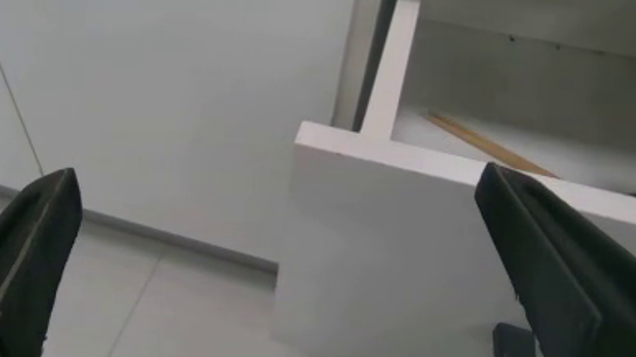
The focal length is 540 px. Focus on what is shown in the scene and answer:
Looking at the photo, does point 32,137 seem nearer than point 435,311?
No

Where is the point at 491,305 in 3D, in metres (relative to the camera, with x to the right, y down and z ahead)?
(0.096, 0.071, 0.315)

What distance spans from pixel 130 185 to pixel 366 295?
411 millimetres

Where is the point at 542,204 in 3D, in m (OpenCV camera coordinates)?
(0.047, 0.006, 0.121)

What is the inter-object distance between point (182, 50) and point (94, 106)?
5.61 inches

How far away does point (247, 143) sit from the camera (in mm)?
558

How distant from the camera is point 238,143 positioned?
0.561 meters

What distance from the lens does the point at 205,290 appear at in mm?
751

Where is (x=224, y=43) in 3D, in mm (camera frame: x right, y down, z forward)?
(-85, -120, 478)

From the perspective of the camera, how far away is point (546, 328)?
0.109 meters

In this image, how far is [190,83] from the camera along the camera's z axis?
0.517 m

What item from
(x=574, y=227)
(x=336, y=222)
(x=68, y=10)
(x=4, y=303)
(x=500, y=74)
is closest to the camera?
(x=4, y=303)

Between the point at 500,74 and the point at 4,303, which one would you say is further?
the point at 500,74

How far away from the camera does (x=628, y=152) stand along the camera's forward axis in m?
0.549

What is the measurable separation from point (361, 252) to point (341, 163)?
0.213 feet

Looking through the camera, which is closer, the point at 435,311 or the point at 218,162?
the point at 435,311

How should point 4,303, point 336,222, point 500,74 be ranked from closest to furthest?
1. point 4,303
2. point 336,222
3. point 500,74

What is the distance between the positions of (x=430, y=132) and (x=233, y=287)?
0.377 meters

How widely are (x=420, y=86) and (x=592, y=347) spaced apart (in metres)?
0.504

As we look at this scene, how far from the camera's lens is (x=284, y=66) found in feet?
1.587

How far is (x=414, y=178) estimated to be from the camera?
0.263m

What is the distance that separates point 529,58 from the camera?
2.065 feet

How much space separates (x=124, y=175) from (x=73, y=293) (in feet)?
0.742
